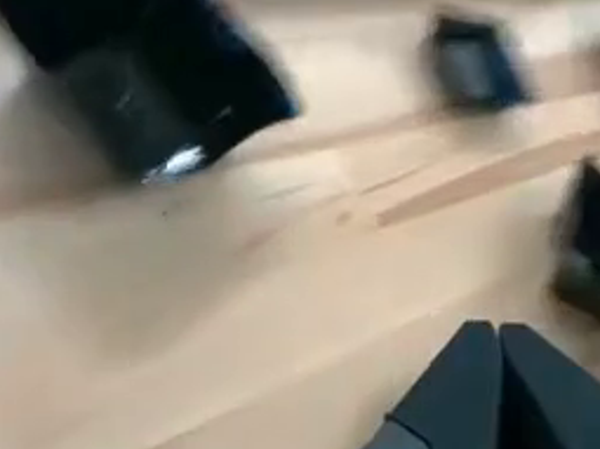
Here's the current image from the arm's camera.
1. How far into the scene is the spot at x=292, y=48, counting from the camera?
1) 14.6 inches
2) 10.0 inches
1
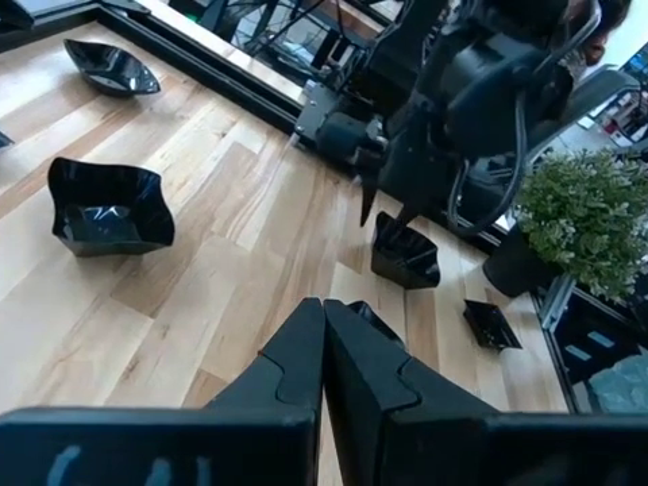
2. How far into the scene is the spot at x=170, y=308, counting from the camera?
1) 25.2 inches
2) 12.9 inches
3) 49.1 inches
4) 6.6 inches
2
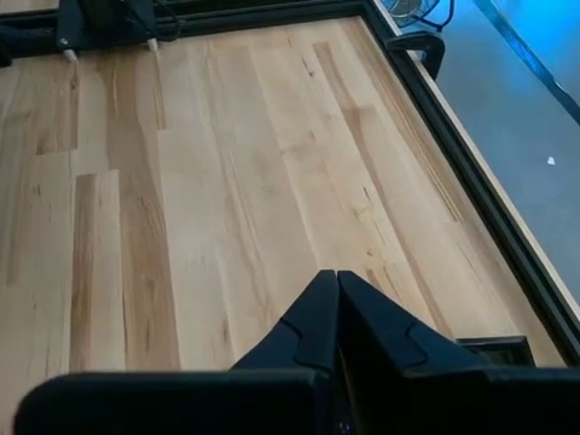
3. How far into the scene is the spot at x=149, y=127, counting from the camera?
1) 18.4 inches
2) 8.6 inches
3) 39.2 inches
1
